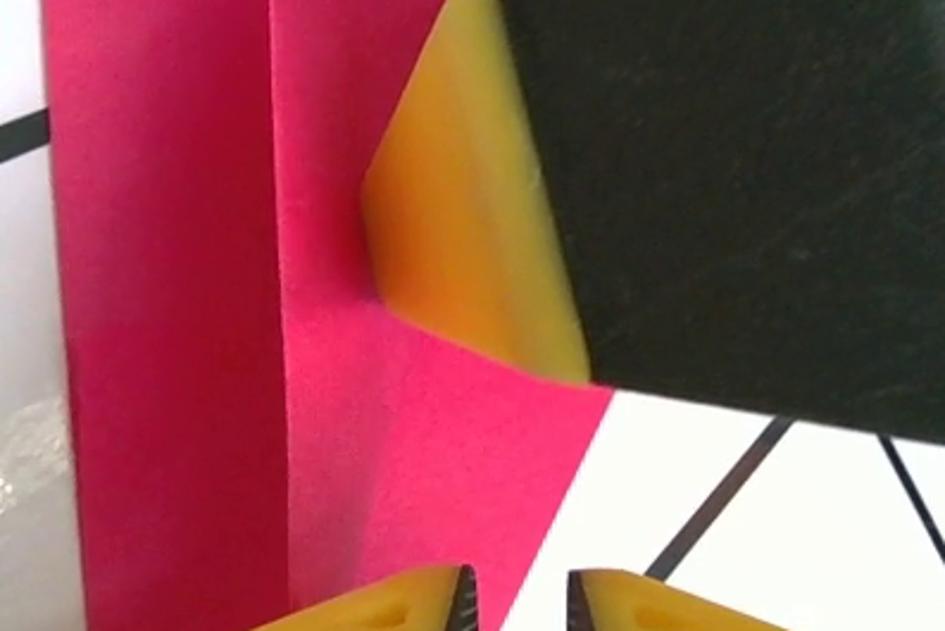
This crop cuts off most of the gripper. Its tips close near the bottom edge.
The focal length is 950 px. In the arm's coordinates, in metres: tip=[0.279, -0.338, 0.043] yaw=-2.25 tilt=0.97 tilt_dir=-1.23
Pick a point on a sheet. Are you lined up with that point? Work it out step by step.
Sheet: at (182, 167)
Going straight down, the gripper lands at: (357, 602)
Offset right in the picture ≈ -0.028 m
Offset up in the picture ≈ 0.052 m
Picture right, in the arm's axes = (cos(yaw), sin(yaw)) = (cos(-2.25), sin(-2.25)) = (-0.628, -0.778)
Picture up, in the arm's axes = (-sin(yaw), cos(yaw)) = (0.778, -0.628)
Move = offset right × picture right + offset up × picture up = -0.028 × (-0.628, -0.778) + 0.052 × (0.778, -0.628) = (0.058, -0.011) m
New position = tip + move = (0.279, -0.338) + (0.058, -0.011) = (0.337, -0.349) m
Distance to move = √(0.058² + (-0.011)²) = 0.059 m
Lined up (within 0.02 m)? 0.059 ≥ 0.02, so no
